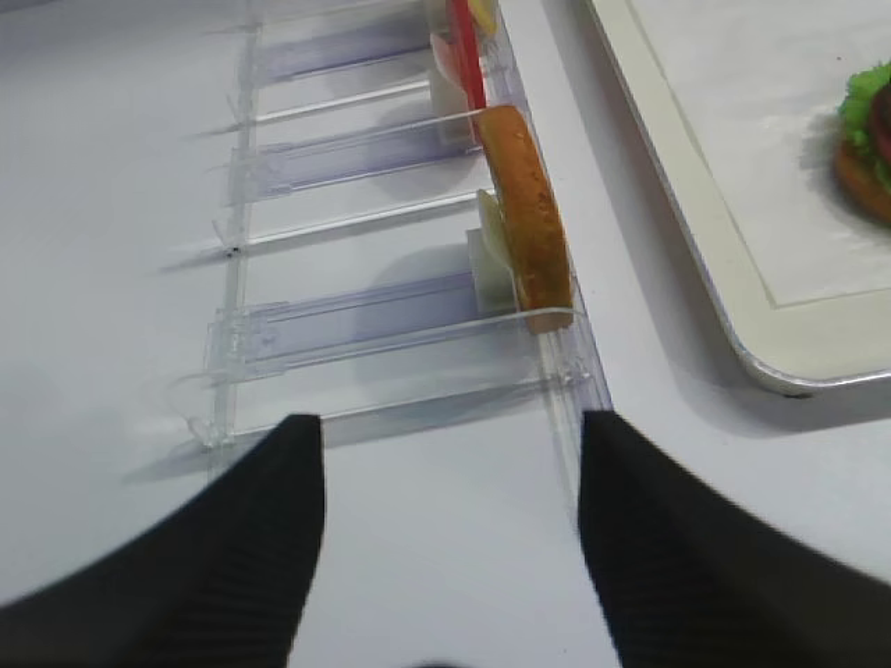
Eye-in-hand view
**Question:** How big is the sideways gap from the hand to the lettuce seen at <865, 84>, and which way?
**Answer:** Right by 8.4 inches

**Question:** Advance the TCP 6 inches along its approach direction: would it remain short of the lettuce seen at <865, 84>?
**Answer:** Yes

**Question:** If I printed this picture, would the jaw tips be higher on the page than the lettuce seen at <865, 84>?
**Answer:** No

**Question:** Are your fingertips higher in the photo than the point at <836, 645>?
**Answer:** Yes

